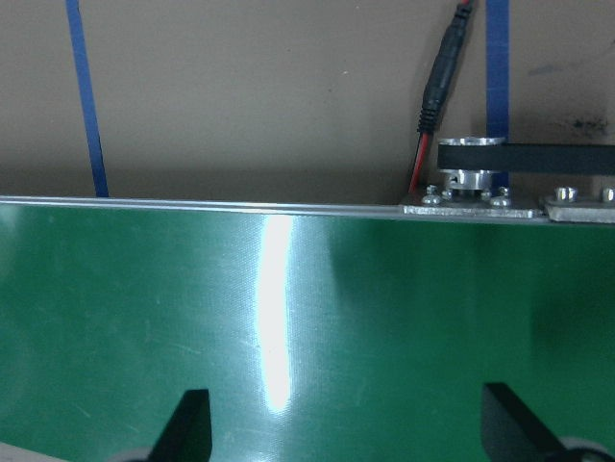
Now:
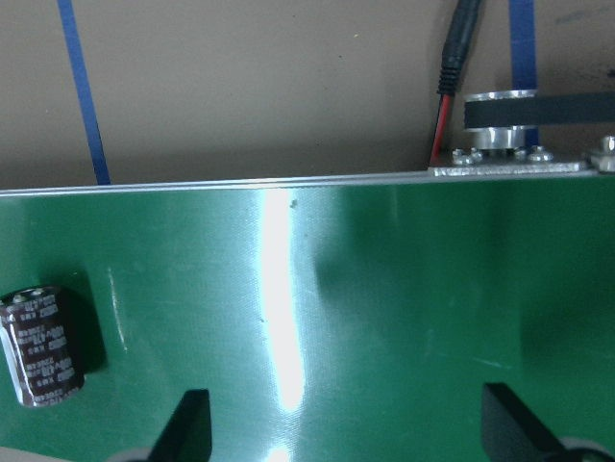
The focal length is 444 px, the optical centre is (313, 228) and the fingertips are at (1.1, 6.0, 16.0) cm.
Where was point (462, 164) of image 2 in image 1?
[430, 203]
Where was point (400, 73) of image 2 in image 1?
[384, 110]
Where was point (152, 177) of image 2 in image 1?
[151, 191]
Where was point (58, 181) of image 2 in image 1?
[57, 188]
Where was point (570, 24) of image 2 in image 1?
[541, 76]
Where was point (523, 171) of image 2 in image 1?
[482, 215]
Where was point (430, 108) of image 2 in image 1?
[410, 144]
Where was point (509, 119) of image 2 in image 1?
[477, 164]
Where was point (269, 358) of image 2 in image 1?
[259, 363]
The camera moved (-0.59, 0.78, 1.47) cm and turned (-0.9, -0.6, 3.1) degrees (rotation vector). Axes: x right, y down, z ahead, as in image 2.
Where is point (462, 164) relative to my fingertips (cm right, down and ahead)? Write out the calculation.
In image 1: (430, 203)
Lens distortion: small
Without the rotation = (430, 203) rotated by (0.9, 0.6, -3.1) degrees = (433, 189)
Shift in x = 433 − 462 = -29 px
Pixels from centre = 433 − 313 = 120 px
Depth = (focal length × move right − pixels from centre × move ahead) / shift = (444 × (-0.59) − 120 × 1.47) / (-29) = (-261.96 − 176.4) / (-29) = -438.36 / (-29) = 15.1 cm
Right of the camera = (x − centre x) × depth / focal length = (462 − 313) × 15.1 / 444 = 5.1 cm
Down from the camera = (y − centre y) × depth / focal length = (164 − 228) × 15.1 / 444 = -2.2 cm
Offset = (right, down, depth) − fingertips = (5.1, -2.2, 15.1) − (1.1, 6.0, 16.0) = (4.0, -8.2, -0.9) cm
Is that point where the fingertips would close? no
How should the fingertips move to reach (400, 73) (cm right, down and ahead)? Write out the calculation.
In image 1: (384, 110)
Lens distortion: small
Without the rotation = (384, 110) rotated by (0.9, 0.6, -3.1) degrees = (382, 98)
Shift in y = 98 − 73 = 25 px
Pixels from centre = 98 − 228 = -130 px
Depth = (focal length × move down − pixels from centre × move ahead) / shift = (444 × 0.78 − (-130) × 1.47) / 25 = (346.32 − (-191.1)) / 25 = 537.42 / 25 = 21.5 cm
Right of the camera = (x − centre x) × depth / focal length = (400 − 313) × 21.5 / 444 = 4.2 cm
Down from the camera = (y − centre y) × depth / focal length = (73 − 228) × 21.5 / 444 = -7.5 cm
Offset = (right, down, depth) − fingertips = (4.2, -7.5, 21.5) − (1.1, 6.0, 16.0) = (3.1, -13.5, 5.5) cm
Is that point where the fingertips would close? no
